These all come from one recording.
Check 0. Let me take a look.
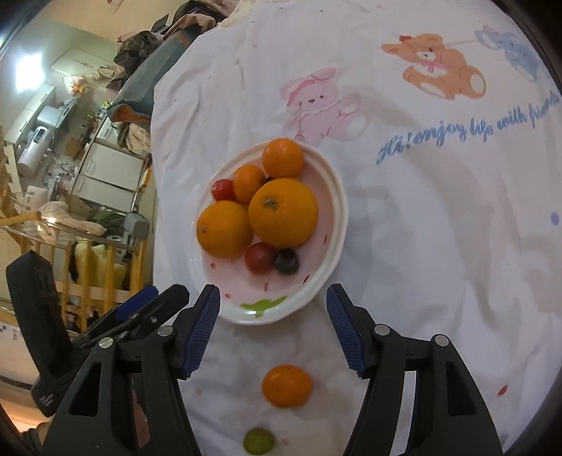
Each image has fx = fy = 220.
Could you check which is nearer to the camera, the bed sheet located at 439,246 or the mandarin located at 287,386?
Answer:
The bed sheet is nearer the lens.
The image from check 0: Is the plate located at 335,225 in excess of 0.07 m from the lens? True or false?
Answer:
true
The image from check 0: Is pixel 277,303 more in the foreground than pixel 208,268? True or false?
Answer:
true
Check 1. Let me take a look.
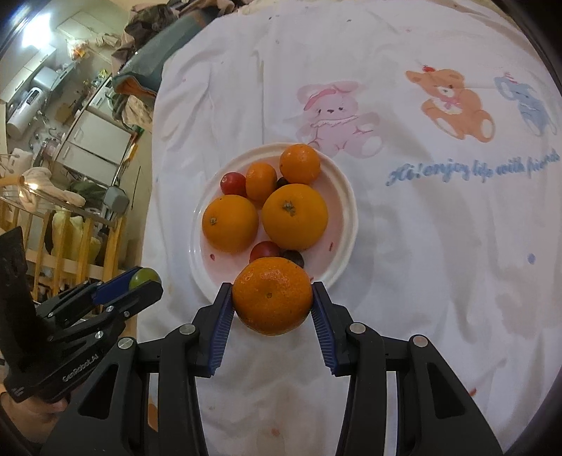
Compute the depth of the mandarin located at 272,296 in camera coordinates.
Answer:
0.102 m or so.
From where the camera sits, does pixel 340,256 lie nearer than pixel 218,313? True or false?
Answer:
false
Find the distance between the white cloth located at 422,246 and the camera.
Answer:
0.155 m.
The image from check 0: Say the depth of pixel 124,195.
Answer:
Depth: 2.018 m.
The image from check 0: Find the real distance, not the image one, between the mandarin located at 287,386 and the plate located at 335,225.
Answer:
Straight line: 0.140 m.
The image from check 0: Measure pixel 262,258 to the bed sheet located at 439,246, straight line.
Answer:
Roughly 0.153 m in a straight line.
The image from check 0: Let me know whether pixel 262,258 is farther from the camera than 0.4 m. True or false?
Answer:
false
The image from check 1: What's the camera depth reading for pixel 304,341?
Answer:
Around 0.189 m.
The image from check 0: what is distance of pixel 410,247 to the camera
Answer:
About 0.135 m from the camera.
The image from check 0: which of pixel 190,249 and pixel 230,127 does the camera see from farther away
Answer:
Probably pixel 230,127.
